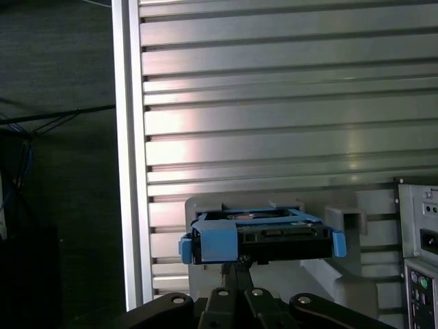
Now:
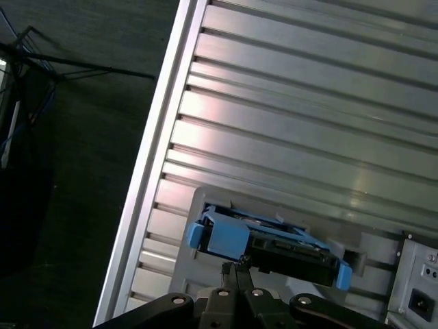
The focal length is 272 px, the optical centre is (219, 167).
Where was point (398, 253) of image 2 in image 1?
[396, 200]
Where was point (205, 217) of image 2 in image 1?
[193, 229]
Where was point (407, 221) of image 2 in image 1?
[395, 167]
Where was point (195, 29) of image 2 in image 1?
[136, 51]
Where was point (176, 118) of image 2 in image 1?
[146, 141]
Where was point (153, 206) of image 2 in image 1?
[150, 231]
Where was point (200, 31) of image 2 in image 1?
[142, 50]
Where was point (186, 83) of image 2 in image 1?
[144, 105]
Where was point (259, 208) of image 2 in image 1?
[251, 200]
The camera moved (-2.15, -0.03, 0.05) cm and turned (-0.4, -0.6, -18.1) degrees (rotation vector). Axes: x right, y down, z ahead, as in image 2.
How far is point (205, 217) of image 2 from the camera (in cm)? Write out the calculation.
In image 1: (193, 229)
Lens distortion: small
Corrected for the turn = (193, 229) rotated by (0.4, 0.6, 18.1) degrees = (178, 216)
Disparity in x = 178 - 205 = -27 px
Pixels from centre = 178 - 219 = -41 px
Depth = (focal length * move right - pixels from centre * move ahead) / disparity = (272 * (-2.15) - (-41) * 0.05) / (-27) = (-584.8 - (-2.05)) / (-27) = -582.75 / (-27) = 21.6 cm
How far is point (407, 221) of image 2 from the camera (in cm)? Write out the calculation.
In image 1: (395, 167)
Lens distortion: small
Corrected for the turn = (395, 167) rotated by (0.4, 0.6, 18.1) degrees = (390, 221)
Disparity in x = 390 - 407 = -17 px
Pixels from centre = 390 - 219 = 171 px
Depth = (focal length * move right - pixels from centre * move ahead) / disparity = (272 * (-2.15) - 171 * 0.05) / (-17) = (-584.8 - 8.55) / (-17) = -593.35 / (-17) = 34.9 cm
